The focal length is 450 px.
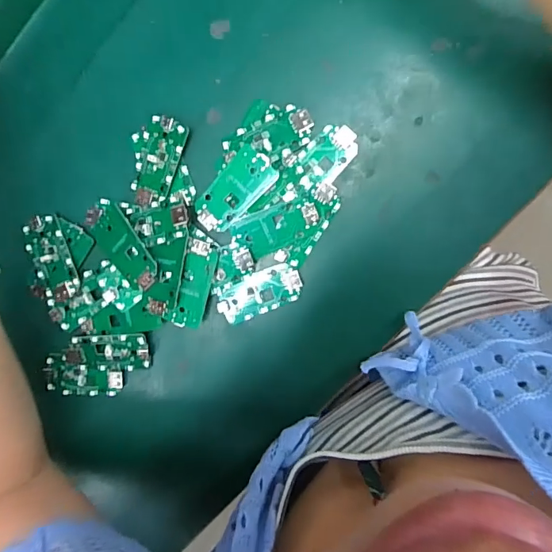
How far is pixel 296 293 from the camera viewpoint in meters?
0.330

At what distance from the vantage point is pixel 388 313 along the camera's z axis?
336mm

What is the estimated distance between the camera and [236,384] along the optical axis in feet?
1.117

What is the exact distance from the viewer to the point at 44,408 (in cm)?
35.4

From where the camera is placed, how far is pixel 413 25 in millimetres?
300

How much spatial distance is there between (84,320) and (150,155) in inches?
5.22

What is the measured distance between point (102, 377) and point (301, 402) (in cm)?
15.6

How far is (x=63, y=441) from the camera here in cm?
35.9

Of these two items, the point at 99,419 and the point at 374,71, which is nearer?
the point at 374,71

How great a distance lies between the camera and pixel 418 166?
1.017 feet

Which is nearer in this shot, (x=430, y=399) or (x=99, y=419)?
(x=430, y=399)

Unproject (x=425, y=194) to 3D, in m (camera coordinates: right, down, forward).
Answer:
(0.105, -0.057, 0.313)

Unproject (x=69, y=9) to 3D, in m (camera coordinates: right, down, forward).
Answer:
(-0.145, -0.188, 0.314)

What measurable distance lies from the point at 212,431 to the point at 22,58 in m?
0.311

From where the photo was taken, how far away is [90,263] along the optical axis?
0.334 metres

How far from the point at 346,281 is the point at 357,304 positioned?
0.020 meters

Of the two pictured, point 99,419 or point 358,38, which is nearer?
point 358,38

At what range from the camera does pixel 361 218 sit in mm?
320

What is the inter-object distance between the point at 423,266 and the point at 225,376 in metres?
0.169

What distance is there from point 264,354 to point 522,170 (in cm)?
22.4

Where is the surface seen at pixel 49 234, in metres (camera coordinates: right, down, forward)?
(-0.167, -0.031, 0.330)

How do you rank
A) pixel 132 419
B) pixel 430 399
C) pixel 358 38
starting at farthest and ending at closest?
1. pixel 132 419
2. pixel 358 38
3. pixel 430 399

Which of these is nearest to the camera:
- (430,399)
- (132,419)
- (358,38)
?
(430,399)
